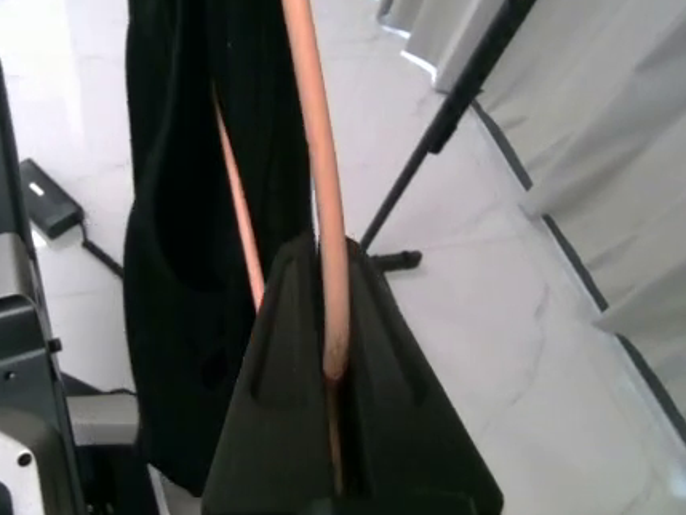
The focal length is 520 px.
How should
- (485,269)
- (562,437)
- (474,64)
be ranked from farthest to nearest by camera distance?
(485,269)
(562,437)
(474,64)

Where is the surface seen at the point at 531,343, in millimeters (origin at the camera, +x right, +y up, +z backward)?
(478, -221, -1406)

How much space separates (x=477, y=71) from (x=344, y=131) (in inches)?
31.60

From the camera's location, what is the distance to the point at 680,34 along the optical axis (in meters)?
1.26

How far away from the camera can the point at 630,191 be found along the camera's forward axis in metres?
1.46

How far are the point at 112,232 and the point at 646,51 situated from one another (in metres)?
1.33

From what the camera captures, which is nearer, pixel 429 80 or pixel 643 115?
pixel 643 115

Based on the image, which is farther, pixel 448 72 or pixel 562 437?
pixel 448 72

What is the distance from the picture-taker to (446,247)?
58.97 inches

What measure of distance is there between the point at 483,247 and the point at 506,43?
0.80 meters

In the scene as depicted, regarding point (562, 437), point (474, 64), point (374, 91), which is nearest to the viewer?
point (474, 64)

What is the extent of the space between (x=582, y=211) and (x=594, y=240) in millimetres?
88

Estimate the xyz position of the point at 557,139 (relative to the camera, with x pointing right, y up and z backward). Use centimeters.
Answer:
(62.5, 34.8, -162.8)

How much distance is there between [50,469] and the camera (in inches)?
11.28

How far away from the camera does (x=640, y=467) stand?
1.30 meters

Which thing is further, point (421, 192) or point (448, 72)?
point (448, 72)

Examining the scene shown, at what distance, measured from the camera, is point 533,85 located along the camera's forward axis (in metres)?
1.69

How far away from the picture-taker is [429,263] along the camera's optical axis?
1.45m

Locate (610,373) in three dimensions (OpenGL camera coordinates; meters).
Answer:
(0.679, -0.300, -1.426)

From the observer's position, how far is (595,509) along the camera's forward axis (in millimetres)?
1211

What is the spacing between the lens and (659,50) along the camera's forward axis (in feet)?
4.27

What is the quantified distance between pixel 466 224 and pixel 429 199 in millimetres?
129

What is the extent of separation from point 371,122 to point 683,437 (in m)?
1.19
